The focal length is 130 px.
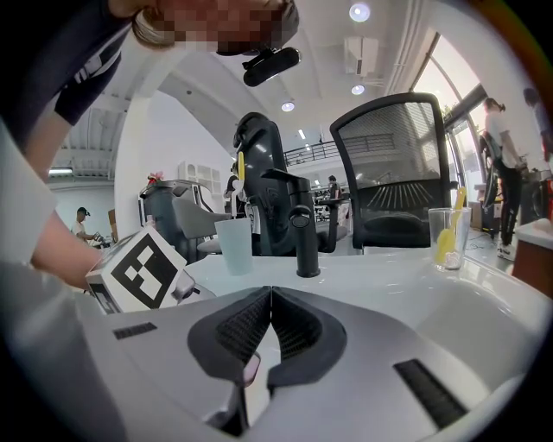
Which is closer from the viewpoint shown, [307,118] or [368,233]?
[368,233]

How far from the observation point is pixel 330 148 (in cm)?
480.1

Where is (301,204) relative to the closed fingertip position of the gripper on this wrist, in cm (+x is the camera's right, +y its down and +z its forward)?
(5.2, -8.4, 10.4)

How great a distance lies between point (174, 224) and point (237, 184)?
39.89 inches

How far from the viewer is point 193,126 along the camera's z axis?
2350mm

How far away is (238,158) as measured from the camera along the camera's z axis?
30.0 cm

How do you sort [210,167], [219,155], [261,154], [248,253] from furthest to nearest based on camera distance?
[219,155]
[210,167]
[261,154]
[248,253]

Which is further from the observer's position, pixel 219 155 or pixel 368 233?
pixel 219 155

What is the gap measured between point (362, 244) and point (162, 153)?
10.024 feet

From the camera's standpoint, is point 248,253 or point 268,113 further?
point 268,113

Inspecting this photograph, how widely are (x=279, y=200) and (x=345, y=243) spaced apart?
0.43 meters

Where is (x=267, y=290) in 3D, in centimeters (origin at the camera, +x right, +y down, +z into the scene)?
(-0.6, 5.5, 9.9)

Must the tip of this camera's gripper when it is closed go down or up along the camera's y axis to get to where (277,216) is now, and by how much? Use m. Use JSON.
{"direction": "up", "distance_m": 0.088}

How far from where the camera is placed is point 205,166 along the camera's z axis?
8.449 ft

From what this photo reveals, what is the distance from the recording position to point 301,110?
4.37 m

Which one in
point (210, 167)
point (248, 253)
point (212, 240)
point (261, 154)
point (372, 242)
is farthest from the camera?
point (210, 167)

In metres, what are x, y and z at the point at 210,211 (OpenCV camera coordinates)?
(-0.708, -0.134, 1.347)

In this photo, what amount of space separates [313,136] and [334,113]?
137.1 centimetres

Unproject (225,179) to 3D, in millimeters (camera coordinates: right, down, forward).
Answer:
(-1296, -1155, 3192)

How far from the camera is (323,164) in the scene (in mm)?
5086

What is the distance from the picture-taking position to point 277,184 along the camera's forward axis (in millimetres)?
574

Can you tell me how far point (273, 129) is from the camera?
46.4cm

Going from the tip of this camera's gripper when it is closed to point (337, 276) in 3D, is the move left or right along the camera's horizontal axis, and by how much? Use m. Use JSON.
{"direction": "right", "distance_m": 0.116}

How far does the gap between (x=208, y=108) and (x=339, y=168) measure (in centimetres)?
582.0

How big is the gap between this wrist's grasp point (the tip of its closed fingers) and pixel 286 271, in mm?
160

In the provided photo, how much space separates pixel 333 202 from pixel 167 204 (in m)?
1.25

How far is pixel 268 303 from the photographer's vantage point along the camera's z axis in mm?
96
